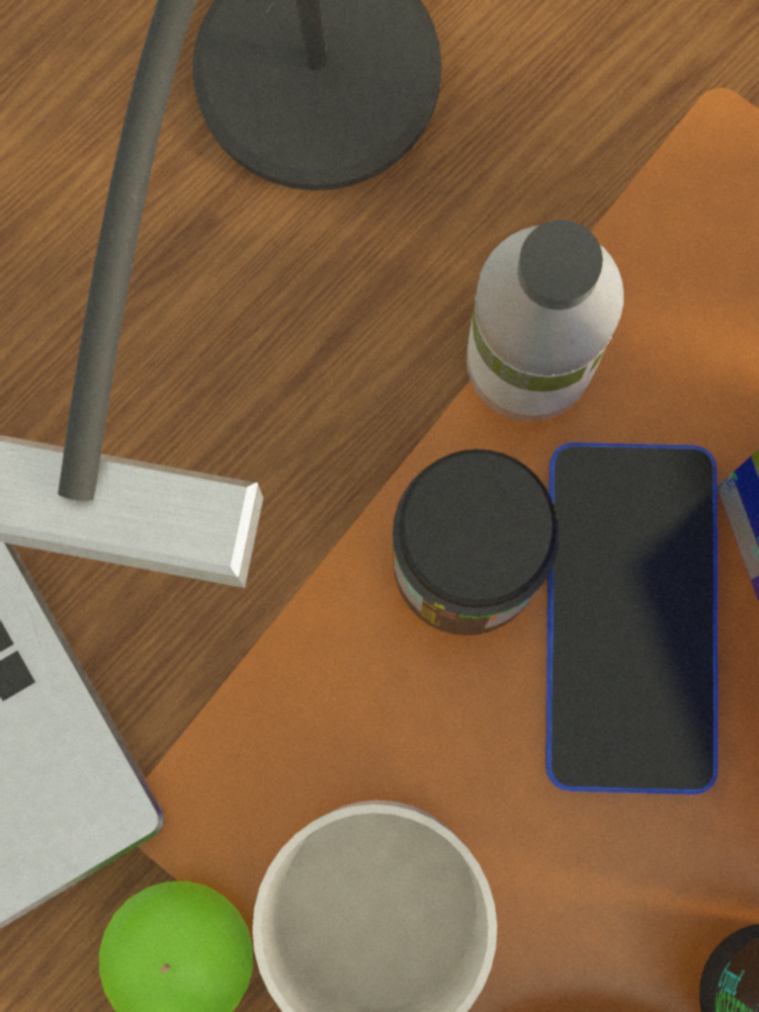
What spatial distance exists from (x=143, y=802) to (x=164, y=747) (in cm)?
2.8

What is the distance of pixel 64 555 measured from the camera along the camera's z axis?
76.7cm

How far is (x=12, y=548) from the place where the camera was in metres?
0.757

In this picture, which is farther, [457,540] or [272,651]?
[272,651]

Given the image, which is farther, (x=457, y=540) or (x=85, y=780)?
(x=85, y=780)

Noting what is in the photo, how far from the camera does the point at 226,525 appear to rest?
1.471ft

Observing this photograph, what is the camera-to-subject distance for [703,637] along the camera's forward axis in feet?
2.459

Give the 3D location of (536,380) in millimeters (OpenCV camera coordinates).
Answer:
(62, -50, 693)

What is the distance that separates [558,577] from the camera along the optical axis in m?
0.754

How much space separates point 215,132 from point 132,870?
32.6cm

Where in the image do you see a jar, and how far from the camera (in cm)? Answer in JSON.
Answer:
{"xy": [473, 541], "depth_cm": 64.5}

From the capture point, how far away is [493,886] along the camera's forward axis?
74.3 cm

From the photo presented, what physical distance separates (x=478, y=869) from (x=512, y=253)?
22.9 centimetres

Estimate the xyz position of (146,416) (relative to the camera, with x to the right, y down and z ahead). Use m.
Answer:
(-0.104, -0.040, 0.776)

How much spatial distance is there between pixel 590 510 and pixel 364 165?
183 mm

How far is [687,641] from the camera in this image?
0.749 meters

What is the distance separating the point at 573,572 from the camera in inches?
29.70

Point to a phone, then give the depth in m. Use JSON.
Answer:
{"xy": [632, 620], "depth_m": 0.751}
